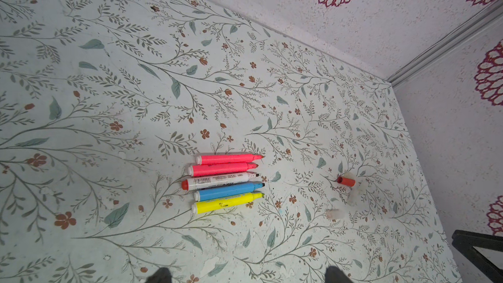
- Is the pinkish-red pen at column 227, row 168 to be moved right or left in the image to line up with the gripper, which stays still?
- right
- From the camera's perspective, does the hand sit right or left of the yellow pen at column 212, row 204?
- right
